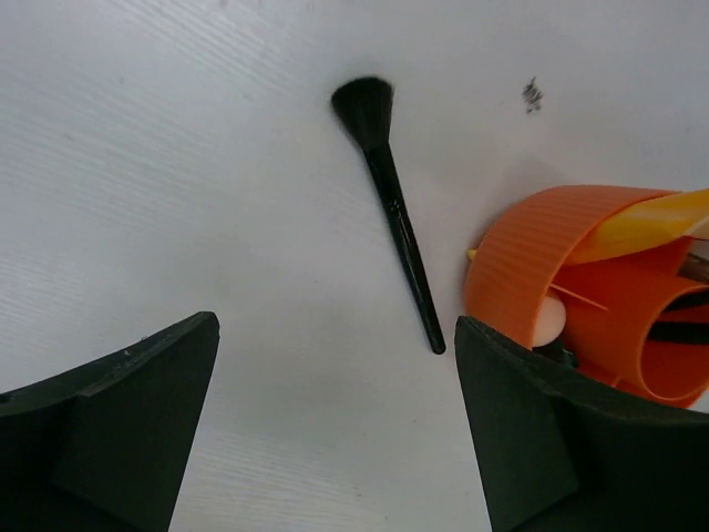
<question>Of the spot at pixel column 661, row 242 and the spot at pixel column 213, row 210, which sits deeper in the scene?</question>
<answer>The spot at pixel column 213, row 210</answer>
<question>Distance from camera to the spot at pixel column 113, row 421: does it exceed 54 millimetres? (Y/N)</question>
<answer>Y</answer>
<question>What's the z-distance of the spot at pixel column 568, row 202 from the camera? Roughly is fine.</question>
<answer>~242 millimetres</answer>
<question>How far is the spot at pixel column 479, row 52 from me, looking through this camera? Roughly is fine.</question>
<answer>~269 millimetres</answer>
